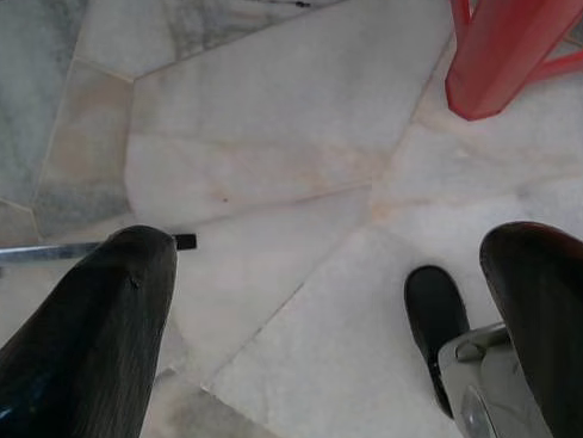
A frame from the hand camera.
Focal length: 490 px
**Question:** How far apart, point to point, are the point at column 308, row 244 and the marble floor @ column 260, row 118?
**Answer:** 18.4 cm

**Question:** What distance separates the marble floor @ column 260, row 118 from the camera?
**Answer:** 66.8 cm

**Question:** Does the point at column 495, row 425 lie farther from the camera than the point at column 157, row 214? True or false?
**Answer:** false

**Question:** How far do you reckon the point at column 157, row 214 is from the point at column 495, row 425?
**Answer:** 52.7 cm

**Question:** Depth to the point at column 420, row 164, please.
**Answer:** 62.2 cm

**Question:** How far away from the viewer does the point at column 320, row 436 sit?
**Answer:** 63.9 cm

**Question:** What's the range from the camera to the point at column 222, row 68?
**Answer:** 68.2 cm

